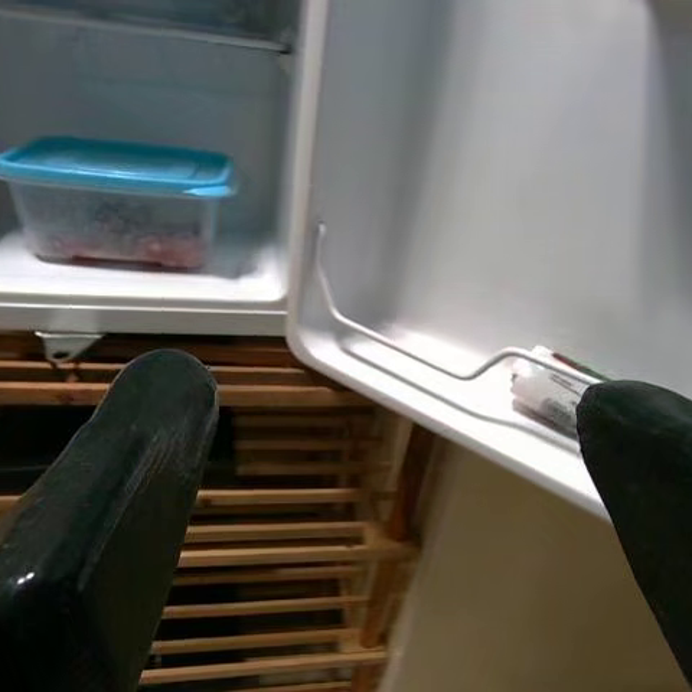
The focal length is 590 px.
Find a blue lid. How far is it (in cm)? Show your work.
Pixel: (72, 162)
Edges: (0, 155), (233, 177)
Size in pixels = √((233 − 0)² + (177 − 155)²) = 234 px
True size ≈ 17.9 cm
Depth = focal length × true size / size in pixels = 590 × 17.9 / 234 = 45.1 cm
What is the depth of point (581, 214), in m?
0.286
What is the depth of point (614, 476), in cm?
9.2
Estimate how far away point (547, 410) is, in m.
0.298
